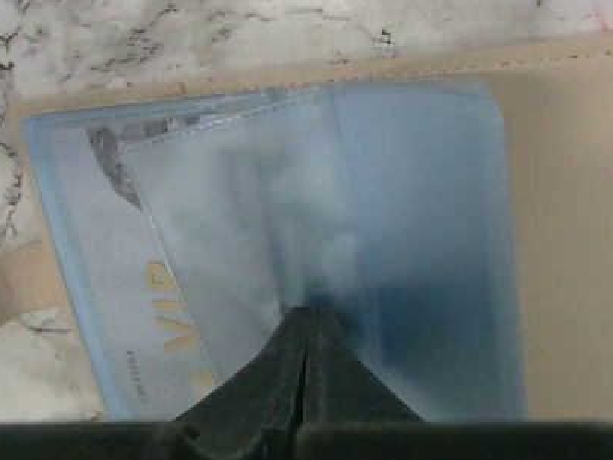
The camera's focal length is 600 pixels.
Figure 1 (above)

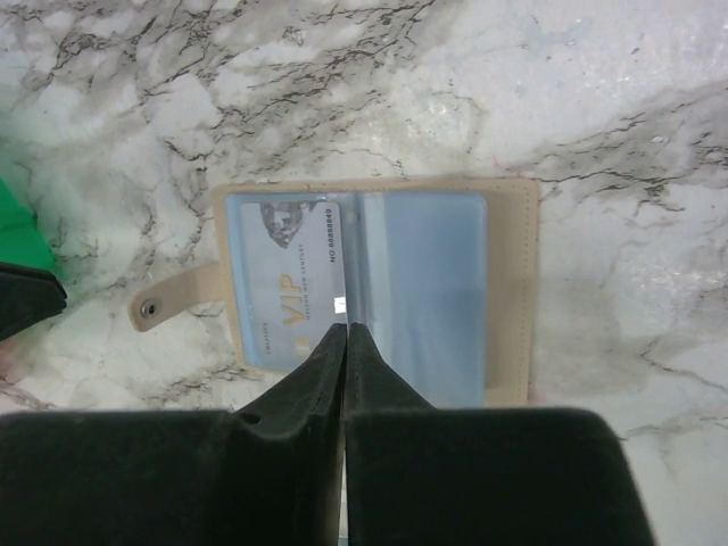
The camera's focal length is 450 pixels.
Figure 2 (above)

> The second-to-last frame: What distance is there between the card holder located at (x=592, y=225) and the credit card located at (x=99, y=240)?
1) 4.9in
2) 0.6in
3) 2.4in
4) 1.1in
1)
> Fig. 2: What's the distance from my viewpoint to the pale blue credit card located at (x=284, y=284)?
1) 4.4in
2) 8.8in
2)
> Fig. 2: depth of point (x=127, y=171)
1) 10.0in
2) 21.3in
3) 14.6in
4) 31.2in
1)
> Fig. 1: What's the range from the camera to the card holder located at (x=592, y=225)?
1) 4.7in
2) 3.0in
1)
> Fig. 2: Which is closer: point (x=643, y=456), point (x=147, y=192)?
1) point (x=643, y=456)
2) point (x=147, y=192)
1)
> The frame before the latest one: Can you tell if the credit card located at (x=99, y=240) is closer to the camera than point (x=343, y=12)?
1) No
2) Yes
1)
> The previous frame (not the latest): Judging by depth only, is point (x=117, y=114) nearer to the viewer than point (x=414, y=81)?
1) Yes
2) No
2)
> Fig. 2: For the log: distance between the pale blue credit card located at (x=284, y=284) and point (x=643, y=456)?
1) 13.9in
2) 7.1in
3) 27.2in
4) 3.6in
2)
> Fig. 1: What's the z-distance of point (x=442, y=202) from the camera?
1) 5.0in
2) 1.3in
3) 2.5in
1)
